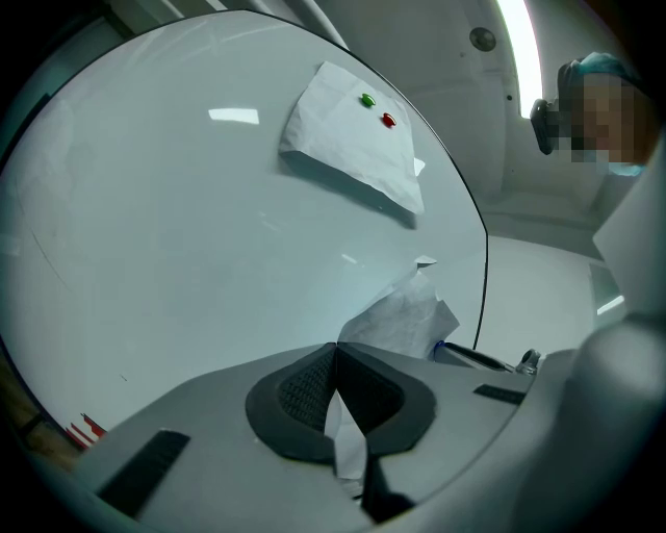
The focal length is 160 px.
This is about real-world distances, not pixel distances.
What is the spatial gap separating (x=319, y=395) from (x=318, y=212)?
0.14m

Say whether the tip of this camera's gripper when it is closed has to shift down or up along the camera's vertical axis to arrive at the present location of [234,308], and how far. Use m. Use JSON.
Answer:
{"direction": "up", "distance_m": 0.022}

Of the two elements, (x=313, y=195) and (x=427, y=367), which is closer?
(x=427, y=367)

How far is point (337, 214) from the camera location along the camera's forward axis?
0.492ft

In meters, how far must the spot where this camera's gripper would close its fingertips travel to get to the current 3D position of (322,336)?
0.03

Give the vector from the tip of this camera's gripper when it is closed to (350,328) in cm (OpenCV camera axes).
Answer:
(0.7, 0.9, 3.9)

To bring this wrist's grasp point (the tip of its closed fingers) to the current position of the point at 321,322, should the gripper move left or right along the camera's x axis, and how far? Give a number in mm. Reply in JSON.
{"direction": "left", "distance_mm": 20}

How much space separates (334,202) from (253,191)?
0.248 ft

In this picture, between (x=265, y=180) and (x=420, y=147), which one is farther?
(x=420, y=147)

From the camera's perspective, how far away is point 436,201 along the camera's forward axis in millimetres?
261

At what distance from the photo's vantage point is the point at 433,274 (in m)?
0.23

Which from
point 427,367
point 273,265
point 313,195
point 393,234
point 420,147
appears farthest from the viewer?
point 420,147

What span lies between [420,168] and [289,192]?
26.4 cm

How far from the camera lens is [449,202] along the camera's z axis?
0.30 meters

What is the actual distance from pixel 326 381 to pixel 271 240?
109mm

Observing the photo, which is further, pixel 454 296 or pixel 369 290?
pixel 454 296

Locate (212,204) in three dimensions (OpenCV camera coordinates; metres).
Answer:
(-0.092, -0.047, 0.097)

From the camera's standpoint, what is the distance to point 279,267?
0.394 ft

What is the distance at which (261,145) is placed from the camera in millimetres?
116

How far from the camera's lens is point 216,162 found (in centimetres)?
9.8

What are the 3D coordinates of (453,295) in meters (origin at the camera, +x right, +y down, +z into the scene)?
(0.235, 0.058, 0.265)

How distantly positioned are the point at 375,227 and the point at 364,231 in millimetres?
17

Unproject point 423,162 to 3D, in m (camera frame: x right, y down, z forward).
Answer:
(0.176, -0.205, 0.256)

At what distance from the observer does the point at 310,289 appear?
131 mm

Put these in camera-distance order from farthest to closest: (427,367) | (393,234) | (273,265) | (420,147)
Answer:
(420,147)
(393,234)
(273,265)
(427,367)

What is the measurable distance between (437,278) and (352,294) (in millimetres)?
177

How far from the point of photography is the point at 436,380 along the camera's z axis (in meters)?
0.05
